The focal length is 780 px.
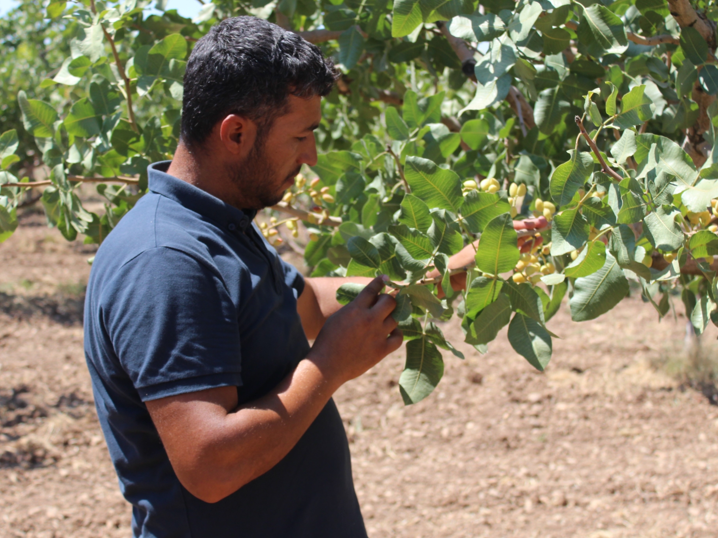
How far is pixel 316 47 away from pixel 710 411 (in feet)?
16.8

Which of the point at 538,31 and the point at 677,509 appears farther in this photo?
the point at 677,509

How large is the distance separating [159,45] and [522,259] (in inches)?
37.1

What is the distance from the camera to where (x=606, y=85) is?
55.8 inches

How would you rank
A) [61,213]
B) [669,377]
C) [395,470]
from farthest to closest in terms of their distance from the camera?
[669,377], [395,470], [61,213]

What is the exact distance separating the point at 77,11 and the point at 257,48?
766mm

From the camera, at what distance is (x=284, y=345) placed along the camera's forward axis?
1384mm

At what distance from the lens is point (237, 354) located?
119 cm

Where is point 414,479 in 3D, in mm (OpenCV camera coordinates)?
(329, 1249, 4654)

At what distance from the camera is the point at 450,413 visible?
18.6 feet

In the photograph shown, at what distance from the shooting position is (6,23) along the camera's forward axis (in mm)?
9778

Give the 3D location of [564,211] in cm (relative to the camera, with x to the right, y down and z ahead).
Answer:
(29, -8, 111)

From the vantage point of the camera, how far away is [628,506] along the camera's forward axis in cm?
417

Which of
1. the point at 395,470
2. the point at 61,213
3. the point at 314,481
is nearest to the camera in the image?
the point at 314,481

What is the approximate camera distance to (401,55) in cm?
208

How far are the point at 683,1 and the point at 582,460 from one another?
390 centimetres

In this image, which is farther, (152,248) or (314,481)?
(314,481)

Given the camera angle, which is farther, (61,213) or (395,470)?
(395,470)

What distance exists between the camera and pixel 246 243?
1.42m

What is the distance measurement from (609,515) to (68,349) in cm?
491

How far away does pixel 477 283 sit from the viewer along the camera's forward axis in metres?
1.19

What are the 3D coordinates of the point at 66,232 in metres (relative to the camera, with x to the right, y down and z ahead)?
(-0.69, -0.09, 1.85)

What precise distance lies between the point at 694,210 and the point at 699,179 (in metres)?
0.13
